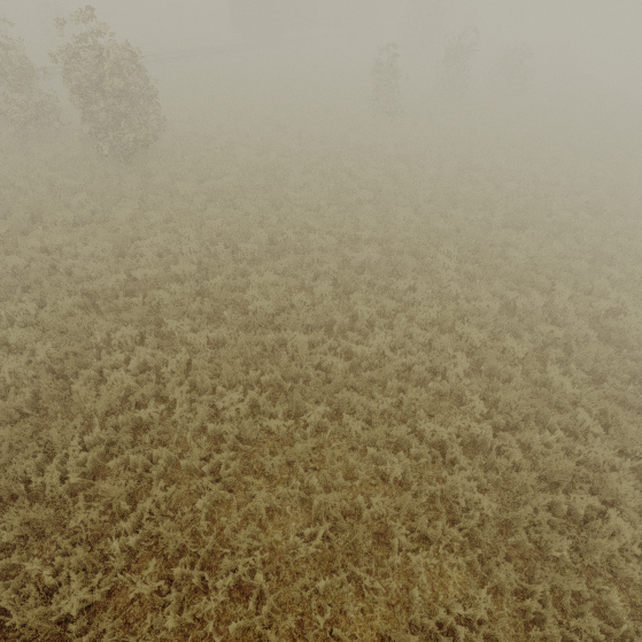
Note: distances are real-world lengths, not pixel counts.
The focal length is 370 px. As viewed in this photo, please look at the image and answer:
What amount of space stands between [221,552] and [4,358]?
5919mm

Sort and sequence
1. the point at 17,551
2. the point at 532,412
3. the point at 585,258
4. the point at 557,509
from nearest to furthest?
the point at 17,551 → the point at 557,509 → the point at 532,412 → the point at 585,258

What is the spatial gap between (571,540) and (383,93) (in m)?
20.3

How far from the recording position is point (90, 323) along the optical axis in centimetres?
832

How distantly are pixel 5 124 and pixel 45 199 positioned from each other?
7987 millimetres

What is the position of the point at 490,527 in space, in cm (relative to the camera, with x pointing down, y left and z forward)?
(311, -256, 565)

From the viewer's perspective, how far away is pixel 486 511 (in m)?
5.91

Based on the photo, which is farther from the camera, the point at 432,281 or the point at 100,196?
the point at 100,196

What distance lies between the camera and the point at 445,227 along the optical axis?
11.8 metres

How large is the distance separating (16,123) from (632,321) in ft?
73.0

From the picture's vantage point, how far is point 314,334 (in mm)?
8545

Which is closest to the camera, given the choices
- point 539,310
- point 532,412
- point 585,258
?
point 532,412

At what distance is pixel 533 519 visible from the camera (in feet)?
19.4

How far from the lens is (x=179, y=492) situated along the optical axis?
586cm

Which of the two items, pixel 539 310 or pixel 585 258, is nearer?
pixel 539 310

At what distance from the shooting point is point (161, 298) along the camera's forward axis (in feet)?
29.1

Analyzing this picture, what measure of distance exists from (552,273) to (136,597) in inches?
478

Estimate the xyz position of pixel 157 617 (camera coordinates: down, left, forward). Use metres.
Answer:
(3.84, 2.12, 4.89)

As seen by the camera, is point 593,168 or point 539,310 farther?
point 593,168

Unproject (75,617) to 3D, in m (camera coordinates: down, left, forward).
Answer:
(3.63, 3.02, 4.62)
